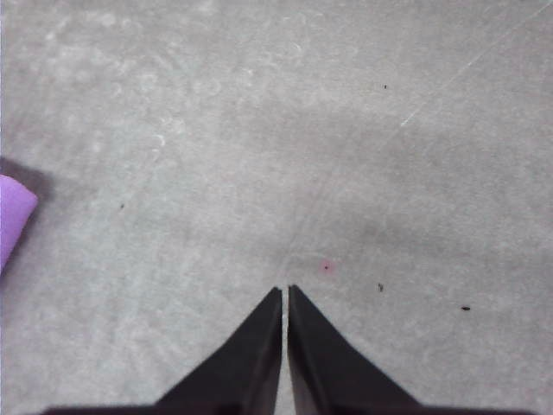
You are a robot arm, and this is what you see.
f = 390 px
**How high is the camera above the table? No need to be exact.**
It's 265mm up.

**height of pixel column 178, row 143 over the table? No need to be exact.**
It's 0mm up.

